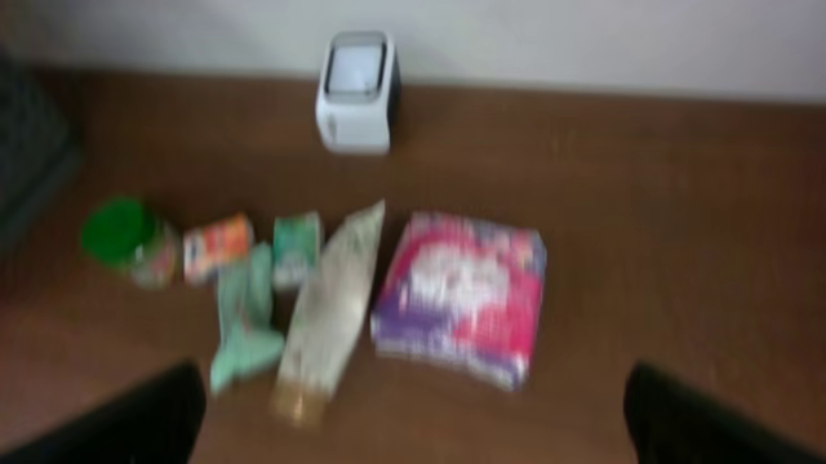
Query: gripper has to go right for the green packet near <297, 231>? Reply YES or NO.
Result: NO
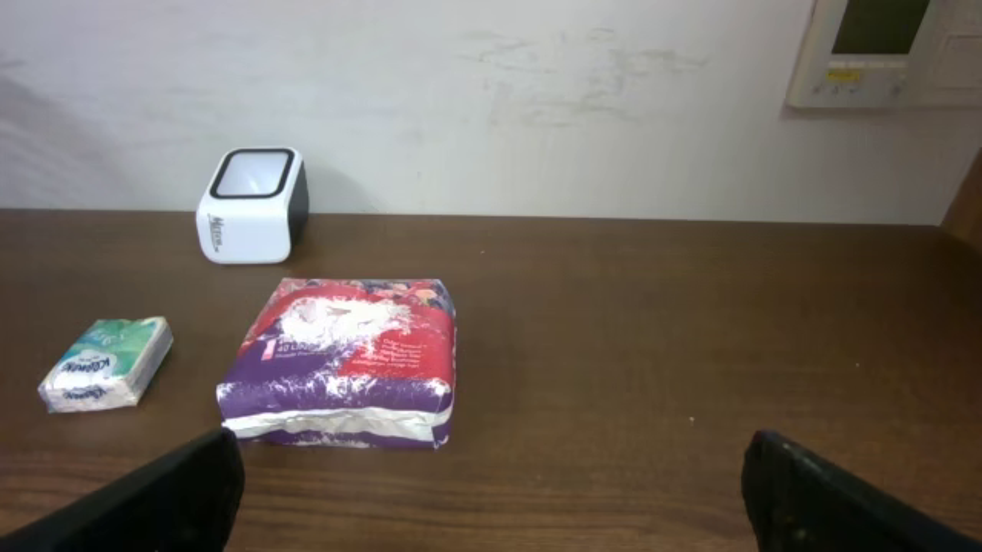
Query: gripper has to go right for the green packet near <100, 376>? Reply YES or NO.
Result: NO
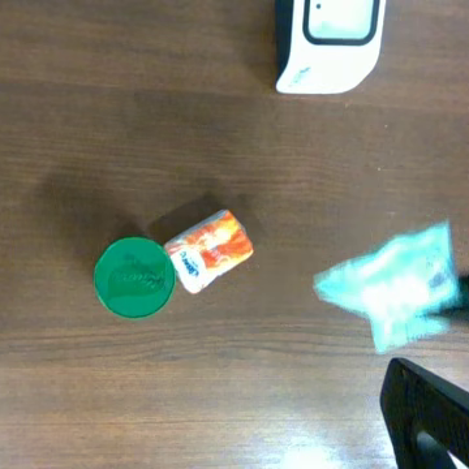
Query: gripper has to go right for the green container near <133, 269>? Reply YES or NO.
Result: NO
